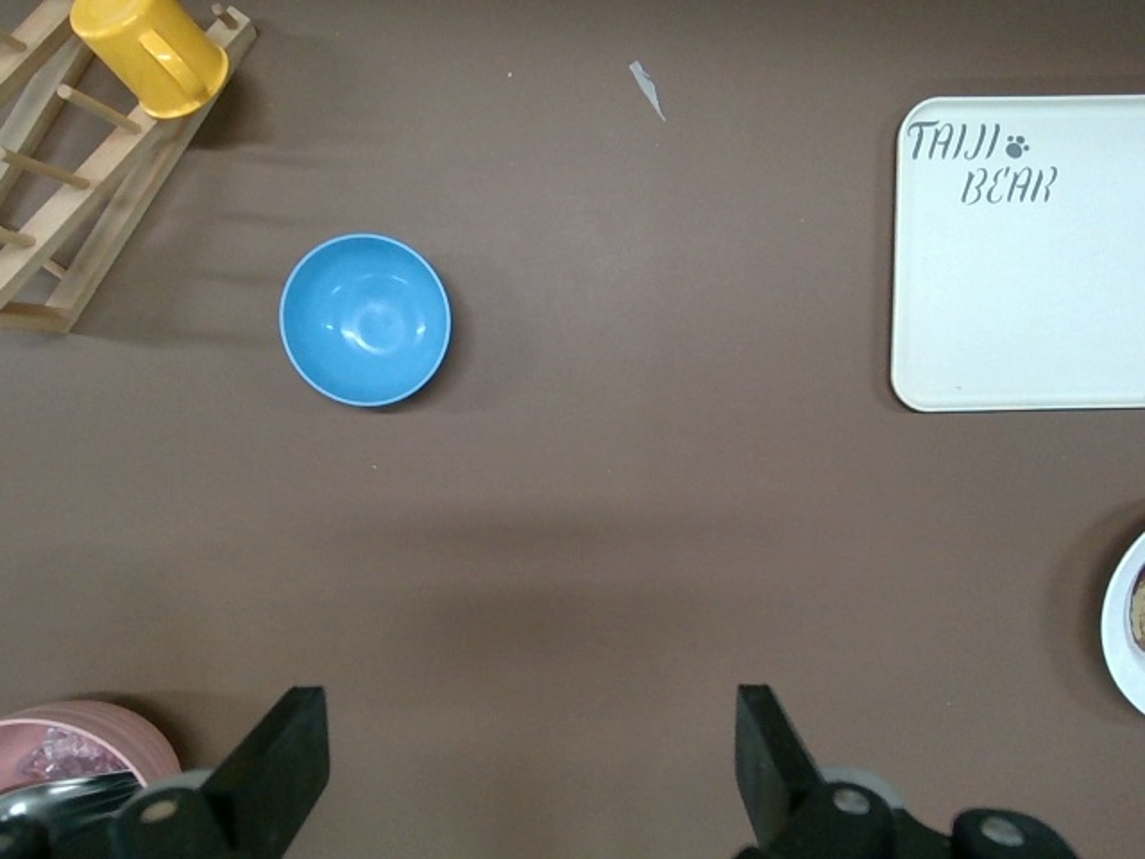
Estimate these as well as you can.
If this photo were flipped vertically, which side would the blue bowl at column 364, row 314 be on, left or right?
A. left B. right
A
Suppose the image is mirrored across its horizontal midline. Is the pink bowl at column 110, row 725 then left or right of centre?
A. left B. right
A
